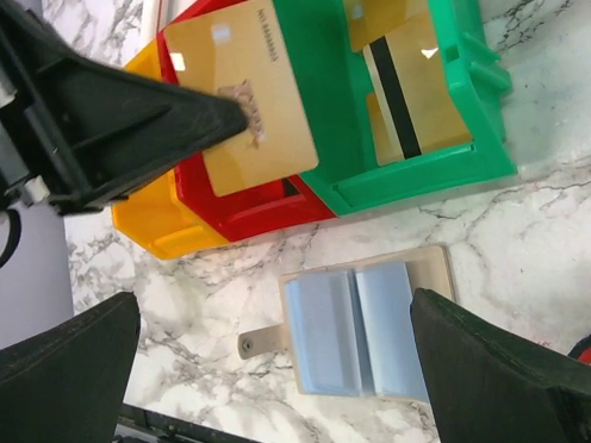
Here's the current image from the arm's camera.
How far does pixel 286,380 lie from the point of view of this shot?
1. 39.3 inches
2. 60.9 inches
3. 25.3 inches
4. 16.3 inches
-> 4.
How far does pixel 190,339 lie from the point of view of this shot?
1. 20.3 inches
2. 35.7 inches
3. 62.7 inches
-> 1.
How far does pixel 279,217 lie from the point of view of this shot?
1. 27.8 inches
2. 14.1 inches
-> 2.
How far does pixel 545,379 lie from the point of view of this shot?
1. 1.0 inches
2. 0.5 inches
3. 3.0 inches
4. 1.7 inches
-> 3.
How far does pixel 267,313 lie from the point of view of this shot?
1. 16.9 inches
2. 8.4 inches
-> 1.
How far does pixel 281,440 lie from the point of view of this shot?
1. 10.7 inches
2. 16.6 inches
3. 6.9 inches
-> 2.
